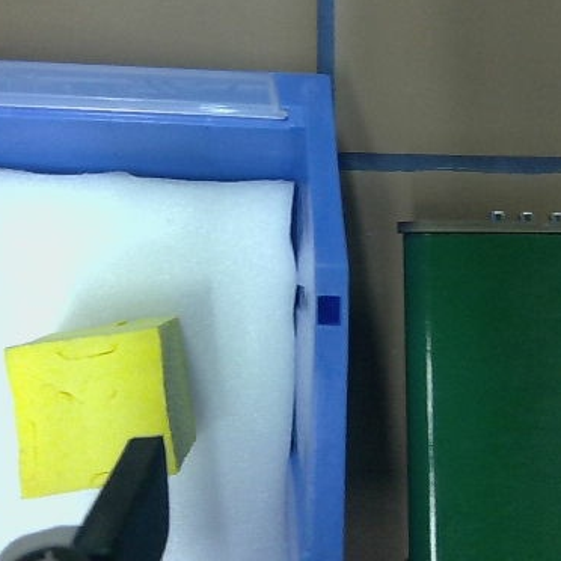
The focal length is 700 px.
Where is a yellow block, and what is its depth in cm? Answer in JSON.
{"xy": [94, 388], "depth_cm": 27.7}
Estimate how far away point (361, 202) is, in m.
0.383
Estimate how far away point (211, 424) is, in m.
0.338
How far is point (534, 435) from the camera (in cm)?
30.9
